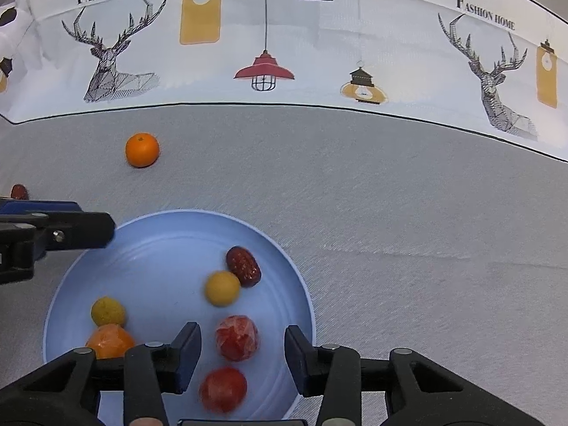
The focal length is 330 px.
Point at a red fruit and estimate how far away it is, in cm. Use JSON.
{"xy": [237, 333], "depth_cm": 20.5}
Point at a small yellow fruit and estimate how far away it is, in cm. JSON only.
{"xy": [223, 286], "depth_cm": 23.2}
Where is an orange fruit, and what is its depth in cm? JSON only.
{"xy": [142, 146], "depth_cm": 32.1}
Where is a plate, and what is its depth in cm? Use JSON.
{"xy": [159, 259], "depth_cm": 26.5}
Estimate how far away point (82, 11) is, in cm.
38.9
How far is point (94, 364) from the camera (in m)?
0.082
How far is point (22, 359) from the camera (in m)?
0.226
